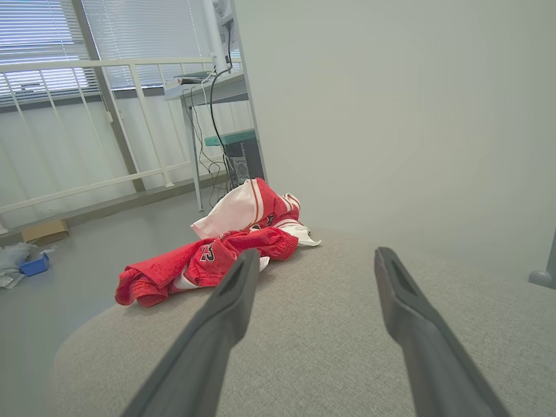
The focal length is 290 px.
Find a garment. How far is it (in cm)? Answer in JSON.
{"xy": [190, 268], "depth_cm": 39.1}
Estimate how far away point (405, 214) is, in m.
0.739
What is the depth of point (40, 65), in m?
1.366
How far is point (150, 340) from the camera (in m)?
0.327
